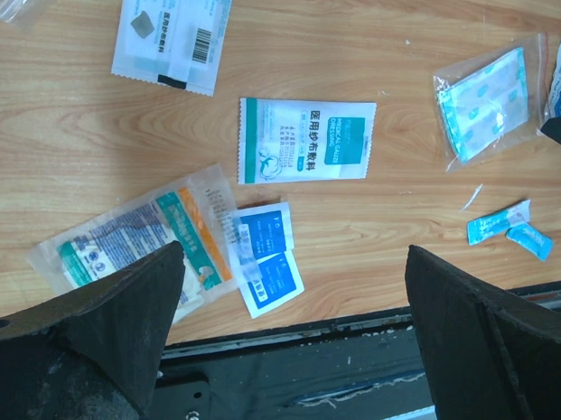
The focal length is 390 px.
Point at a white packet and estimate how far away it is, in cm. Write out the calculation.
Position in the image: (303, 137)
Endpoints: (305, 180), (308, 101)
Size in the image = √((308 - 305)² + (180 - 101)²) = 79 px
Real size ≈ 5.8 cm
Depth = focal length · real size / size in the image = 390 · 5.8 / 79 = 28.6 cm
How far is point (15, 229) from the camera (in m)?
0.235
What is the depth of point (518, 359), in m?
0.074
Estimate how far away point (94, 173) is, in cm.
24.1
